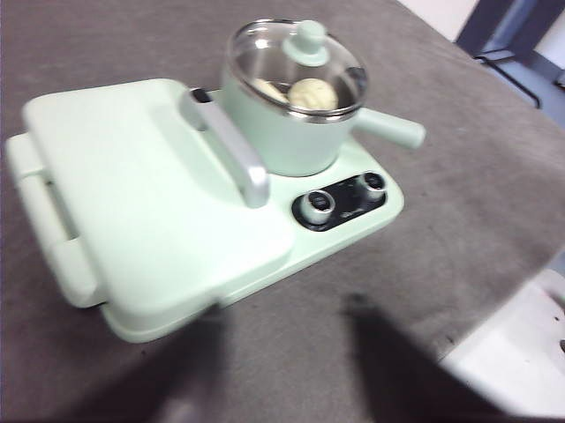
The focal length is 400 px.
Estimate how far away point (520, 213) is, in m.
0.622
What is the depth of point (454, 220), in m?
0.569
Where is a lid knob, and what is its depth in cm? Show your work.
Position in the image: (305, 48)
Opposite edges: (305, 20), (305, 65)
Size in the image = 65 - 20 = 45 px
Actual size ≈ 4.8 cm
Distance from the camera = focal length × actual size / size in the image = 400 × 4.8 / 45 = 42.7 cm
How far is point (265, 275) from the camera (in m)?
0.355
